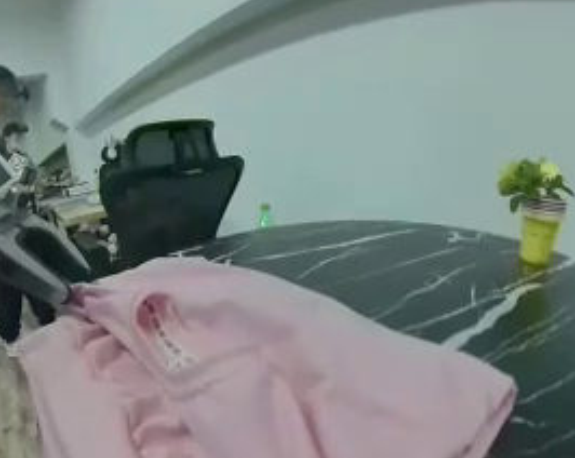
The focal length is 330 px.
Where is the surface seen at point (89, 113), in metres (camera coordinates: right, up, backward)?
(-1.780, 1.125, -2.777)

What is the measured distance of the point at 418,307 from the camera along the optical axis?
1.103 feet

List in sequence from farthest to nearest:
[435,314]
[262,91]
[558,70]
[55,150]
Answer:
1. [55,150]
2. [262,91]
3. [558,70]
4. [435,314]

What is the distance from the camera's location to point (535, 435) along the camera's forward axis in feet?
0.49

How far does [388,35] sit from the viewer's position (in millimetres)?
998

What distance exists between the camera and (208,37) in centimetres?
151.3

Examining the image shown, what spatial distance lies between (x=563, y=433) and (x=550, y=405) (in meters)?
0.03

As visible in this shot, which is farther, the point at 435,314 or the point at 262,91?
the point at 262,91

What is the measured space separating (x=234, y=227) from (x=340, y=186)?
0.73 metres

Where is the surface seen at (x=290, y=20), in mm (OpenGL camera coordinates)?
(10, 834, -1251)

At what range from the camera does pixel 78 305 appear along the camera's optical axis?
0.31m

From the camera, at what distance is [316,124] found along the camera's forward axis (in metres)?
1.26

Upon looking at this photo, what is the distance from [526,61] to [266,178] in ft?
3.53

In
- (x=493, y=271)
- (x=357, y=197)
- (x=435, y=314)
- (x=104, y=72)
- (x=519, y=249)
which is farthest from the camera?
(x=104, y=72)

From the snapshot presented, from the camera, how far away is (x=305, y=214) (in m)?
1.39

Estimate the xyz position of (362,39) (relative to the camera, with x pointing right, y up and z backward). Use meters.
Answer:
(0.242, 0.646, -1.063)

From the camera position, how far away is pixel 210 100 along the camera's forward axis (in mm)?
1708

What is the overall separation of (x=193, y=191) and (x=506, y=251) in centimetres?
95.6

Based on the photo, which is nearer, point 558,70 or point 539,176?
point 539,176

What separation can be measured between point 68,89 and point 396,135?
363.5cm

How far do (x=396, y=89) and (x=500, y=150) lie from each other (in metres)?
0.37

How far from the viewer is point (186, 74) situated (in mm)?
1822

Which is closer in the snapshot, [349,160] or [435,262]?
[435,262]
